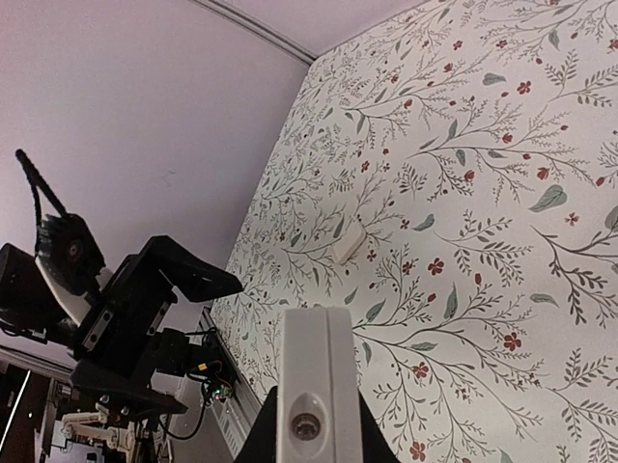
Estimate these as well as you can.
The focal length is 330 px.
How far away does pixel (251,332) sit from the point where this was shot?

21.7 inches

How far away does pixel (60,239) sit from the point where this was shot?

6.3 inches

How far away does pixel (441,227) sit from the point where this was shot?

11.8 inches

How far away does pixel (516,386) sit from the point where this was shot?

7.4 inches

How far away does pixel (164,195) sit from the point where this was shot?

28.7 inches

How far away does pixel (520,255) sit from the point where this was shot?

8.7 inches

